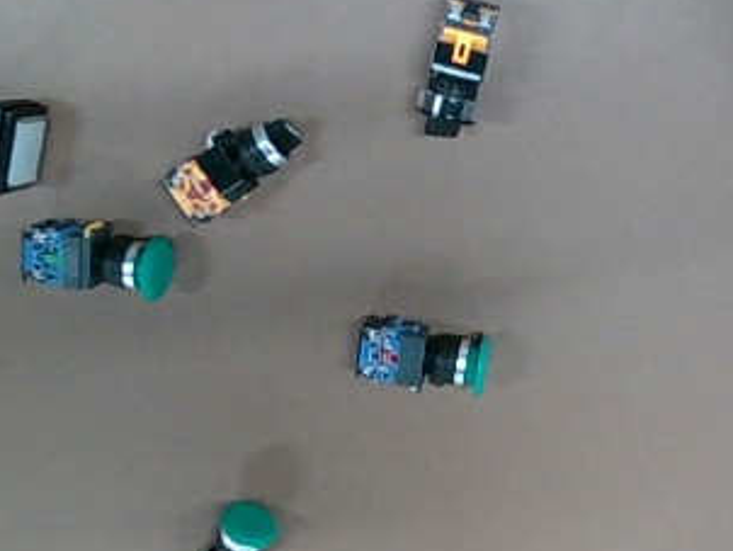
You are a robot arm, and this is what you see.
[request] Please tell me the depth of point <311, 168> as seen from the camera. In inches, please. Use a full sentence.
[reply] Point <311, 168> sits 22.3 inches from the camera.
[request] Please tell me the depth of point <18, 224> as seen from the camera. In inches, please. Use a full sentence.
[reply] Point <18, 224> sits 23.8 inches from the camera.
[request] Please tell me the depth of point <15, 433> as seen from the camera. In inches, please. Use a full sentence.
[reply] Point <15, 433> sits 25.5 inches from the camera.
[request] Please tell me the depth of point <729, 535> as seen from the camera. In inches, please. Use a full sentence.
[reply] Point <729, 535> sits 23.7 inches from the camera.
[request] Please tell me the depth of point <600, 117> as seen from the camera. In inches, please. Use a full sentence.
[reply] Point <600, 117> sits 21.0 inches from the camera.
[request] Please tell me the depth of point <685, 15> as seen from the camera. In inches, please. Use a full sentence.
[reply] Point <685, 15> sits 20.1 inches from the camera.
